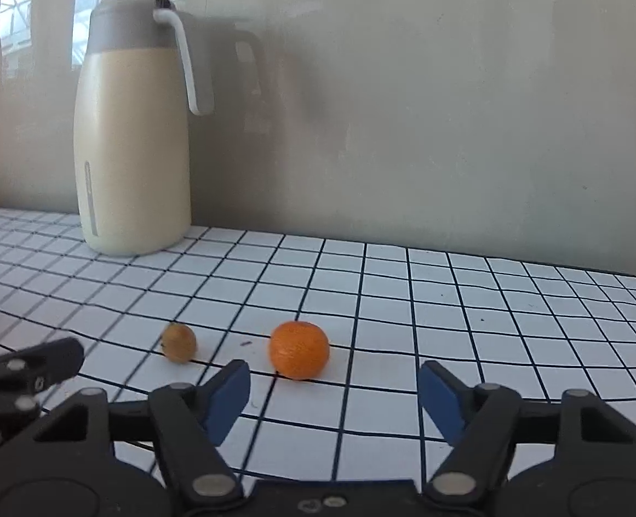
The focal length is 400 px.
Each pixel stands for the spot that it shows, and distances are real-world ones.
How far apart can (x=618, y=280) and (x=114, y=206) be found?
23.16 inches

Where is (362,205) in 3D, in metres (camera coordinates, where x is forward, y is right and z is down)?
(0.486, 0.053, -0.063)

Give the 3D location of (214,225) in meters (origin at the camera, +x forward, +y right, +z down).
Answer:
(0.524, -0.135, -0.044)

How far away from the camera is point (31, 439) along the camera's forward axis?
0.059 metres

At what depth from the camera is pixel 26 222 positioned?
482 mm

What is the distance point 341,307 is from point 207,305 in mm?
112

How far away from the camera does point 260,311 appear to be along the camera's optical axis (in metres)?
0.329

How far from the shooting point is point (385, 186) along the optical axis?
47.2cm

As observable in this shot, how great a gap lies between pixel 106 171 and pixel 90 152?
30mm

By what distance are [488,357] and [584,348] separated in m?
0.098

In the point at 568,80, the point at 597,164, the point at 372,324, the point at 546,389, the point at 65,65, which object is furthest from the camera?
the point at 65,65

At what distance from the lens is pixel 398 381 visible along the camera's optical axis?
0.259m

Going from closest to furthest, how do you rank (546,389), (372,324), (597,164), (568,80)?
(546,389) < (372,324) < (568,80) < (597,164)

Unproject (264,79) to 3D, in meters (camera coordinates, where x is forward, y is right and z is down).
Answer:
(0.446, -0.063, -0.209)

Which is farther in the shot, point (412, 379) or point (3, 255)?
point (3, 255)

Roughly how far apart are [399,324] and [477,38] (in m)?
0.330

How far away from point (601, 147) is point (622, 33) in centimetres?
15.8

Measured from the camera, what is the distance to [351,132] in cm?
45.5

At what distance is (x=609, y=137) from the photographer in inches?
15.70

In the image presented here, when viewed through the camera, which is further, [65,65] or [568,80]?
[65,65]

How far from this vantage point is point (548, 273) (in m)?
0.422

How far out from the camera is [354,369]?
26.9 cm

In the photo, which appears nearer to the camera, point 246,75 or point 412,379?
point 412,379
